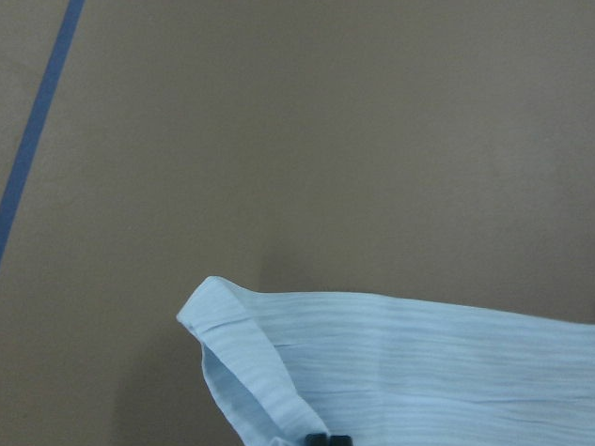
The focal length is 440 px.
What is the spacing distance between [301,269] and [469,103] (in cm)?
15.2

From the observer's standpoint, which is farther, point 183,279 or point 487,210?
point 487,210

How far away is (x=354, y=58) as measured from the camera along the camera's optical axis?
28.1 centimetres

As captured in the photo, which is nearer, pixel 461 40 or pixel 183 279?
pixel 183 279

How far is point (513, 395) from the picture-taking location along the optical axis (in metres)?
0.212

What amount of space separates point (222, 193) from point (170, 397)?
0.350 feet

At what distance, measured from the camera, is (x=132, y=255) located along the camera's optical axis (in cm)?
22.7

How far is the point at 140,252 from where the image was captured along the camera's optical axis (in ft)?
0.749

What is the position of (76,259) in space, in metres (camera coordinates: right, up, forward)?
(-0.114, -0.019, 0.225)

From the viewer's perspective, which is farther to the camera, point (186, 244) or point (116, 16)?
point (116, 16)

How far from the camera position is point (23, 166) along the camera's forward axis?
0.792 feet

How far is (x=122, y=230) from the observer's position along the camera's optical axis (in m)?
0.232

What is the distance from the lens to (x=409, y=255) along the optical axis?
0.236m

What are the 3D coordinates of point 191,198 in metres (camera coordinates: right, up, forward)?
(-0.058, 0.013, 0.241)

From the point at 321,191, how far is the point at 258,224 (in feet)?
0.135

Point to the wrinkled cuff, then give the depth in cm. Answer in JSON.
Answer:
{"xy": [246, 375], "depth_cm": 17.8}

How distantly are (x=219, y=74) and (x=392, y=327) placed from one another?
180 millimetres

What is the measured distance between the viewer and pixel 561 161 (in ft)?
0.864
